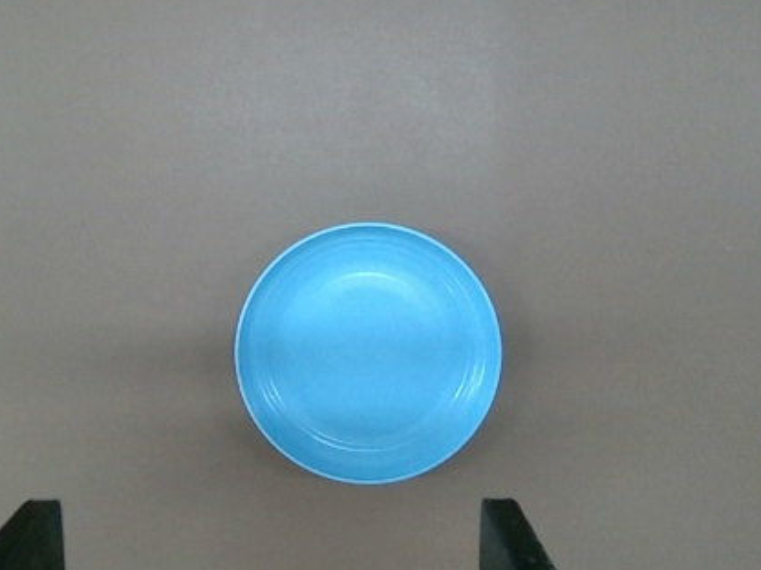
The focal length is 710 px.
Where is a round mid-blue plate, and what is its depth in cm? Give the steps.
Pixel: (368, 338)
Opposite edges: (236, 353), (500, 353)
Apparent size = 500 - 236 = 264 px
Actual size ≈ 19.4 cm
Distance = focal length * actual size / apparent size = 710 * 19.4 / 264 = 52.2 cm
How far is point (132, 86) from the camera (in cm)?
53.9
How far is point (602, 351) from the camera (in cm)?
54.3
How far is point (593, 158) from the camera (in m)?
0.532
